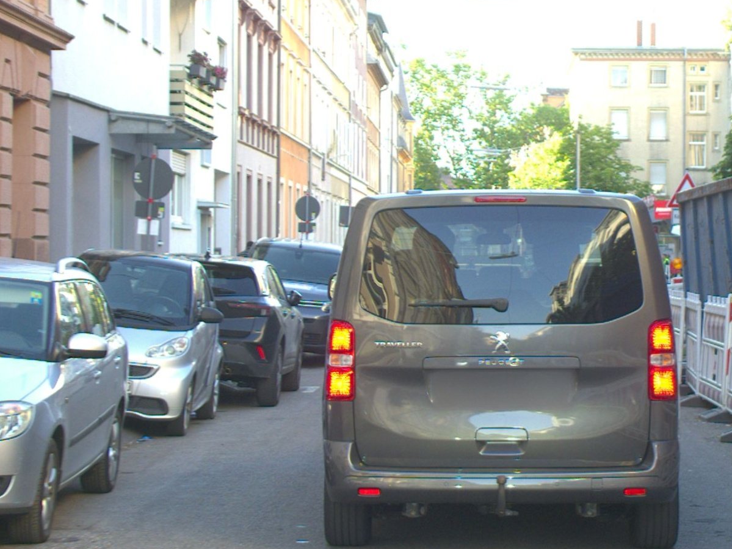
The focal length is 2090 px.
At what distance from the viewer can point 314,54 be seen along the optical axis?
2471 inches

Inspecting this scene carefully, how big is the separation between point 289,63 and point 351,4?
22123 mm

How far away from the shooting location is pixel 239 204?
4296 centimetres

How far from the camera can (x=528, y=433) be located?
10.1 m

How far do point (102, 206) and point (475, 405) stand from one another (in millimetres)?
19769

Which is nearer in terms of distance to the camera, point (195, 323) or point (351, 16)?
point (195, 323)

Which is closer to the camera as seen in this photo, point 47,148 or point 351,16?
point 47,148

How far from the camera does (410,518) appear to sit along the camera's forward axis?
10137 mm

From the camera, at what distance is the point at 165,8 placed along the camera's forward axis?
118ft

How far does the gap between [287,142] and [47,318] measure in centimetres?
4341

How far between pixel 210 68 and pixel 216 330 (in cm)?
2011

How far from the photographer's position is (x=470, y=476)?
1010 centimetres

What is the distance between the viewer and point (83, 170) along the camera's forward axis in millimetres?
26967

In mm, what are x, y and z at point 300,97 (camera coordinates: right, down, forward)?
(-1899, -5113, 60854)

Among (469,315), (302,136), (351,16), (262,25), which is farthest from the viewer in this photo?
(351,16)

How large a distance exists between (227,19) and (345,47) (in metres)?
34.0

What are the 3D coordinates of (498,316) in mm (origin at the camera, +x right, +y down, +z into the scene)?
(639, 199, 10070)

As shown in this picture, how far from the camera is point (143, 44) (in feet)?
109

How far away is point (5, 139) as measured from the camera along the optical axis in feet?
78.4

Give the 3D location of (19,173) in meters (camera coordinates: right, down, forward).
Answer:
(-3.95, -1.14, 23.94)

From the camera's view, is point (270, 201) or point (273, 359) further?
point (270, 201)

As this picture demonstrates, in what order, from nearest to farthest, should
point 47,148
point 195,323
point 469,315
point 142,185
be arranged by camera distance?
point 469,315, point 195,323, point 47,148, point 142,185

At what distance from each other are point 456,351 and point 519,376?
0.33m
